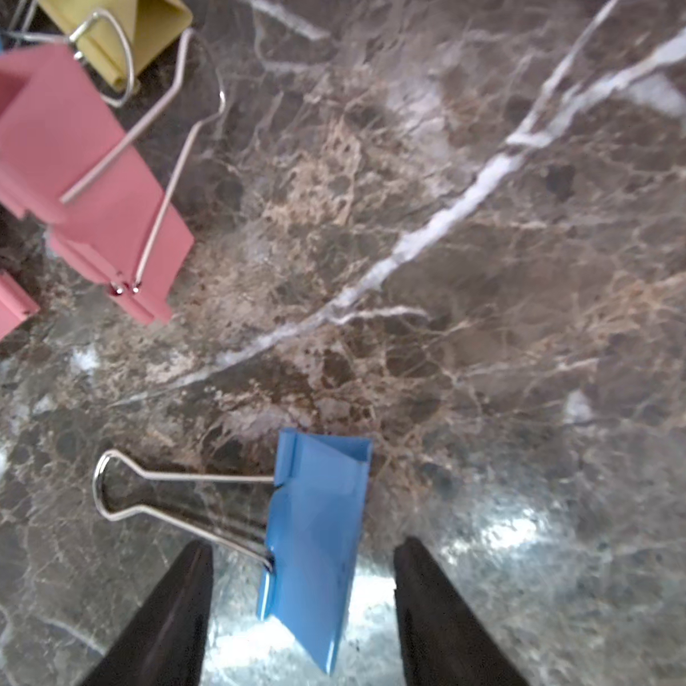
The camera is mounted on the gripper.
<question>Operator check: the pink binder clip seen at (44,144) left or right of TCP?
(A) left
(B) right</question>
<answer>(A) left</answer>
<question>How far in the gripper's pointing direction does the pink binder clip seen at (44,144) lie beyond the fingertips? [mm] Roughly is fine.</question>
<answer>11 millimetres</answer>
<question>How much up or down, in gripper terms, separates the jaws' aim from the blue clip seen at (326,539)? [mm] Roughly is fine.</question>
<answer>4 millimetres up</answer>
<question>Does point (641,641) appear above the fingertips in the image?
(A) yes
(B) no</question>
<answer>(B) no</answer>
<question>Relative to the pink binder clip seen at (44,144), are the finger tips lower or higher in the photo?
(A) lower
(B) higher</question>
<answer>(A) lower</answer>
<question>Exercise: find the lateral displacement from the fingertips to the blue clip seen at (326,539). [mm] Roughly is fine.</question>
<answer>7 millimetres right</answer>
